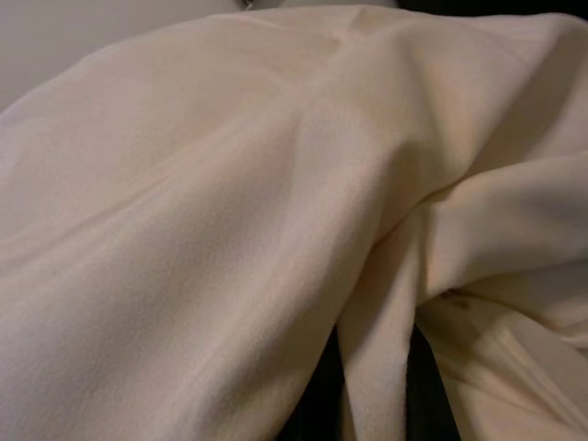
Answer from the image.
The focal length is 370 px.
Q1. What's the distance from my viewpoint to the surface at (351, 83)?
A1. 3.2 in

Q2. What's the distance from my viewpoint to the surface at (208, 44)?
A2. 4.6 in

Q3. What's the distance from my viewpoint to the pillow near (368, 387)?
A3. 2.5 in

Q4. What's the distance from my viewpoint to the surface at (358, 124)?
A4. 2.8 in

Q5. What's the distance from my viewpoint to the surface at (358, 270)?
A5. 2.6 in

Q6. What's the distance from my viewpoint to the surface at (35, 163)?
A6. 3.7 in

Q7. Tell me the distance from the viewpoint to the surface at (556, 242).
A7. 3.5 in

